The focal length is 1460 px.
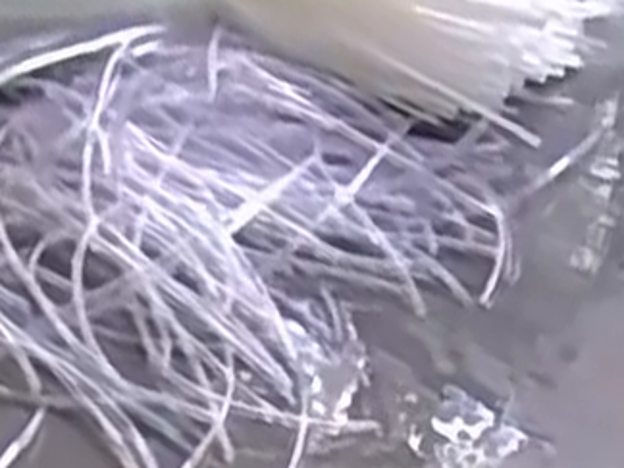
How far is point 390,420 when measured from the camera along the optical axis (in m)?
0.648

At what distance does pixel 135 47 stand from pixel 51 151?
0.087 meters

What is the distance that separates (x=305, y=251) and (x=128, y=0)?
21.1 centimetres

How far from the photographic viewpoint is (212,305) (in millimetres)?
695

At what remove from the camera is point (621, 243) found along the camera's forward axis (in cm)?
73.3

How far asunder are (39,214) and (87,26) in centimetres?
14.6

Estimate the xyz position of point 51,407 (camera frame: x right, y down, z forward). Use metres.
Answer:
(-0.118, 0.078, 0.666)

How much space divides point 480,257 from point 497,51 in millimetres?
115

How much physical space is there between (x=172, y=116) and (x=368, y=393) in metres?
0.216

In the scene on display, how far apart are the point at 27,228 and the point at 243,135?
4.80 inches

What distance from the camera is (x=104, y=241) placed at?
0.721 m

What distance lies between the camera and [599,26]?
0.860 metres

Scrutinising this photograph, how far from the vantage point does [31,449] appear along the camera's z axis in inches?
25.54

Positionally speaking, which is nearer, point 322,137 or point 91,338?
point 91,338

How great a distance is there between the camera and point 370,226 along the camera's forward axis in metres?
0.742

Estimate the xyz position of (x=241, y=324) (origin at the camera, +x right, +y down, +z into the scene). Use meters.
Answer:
(-0.033, 0.042, 0.688)

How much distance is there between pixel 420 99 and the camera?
78.4cm

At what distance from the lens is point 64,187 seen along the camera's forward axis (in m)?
0.752

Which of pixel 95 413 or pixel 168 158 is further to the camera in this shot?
pixel 168 158

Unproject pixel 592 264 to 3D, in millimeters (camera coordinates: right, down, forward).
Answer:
(139, 15, 723)

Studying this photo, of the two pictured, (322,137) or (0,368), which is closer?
(0,368)
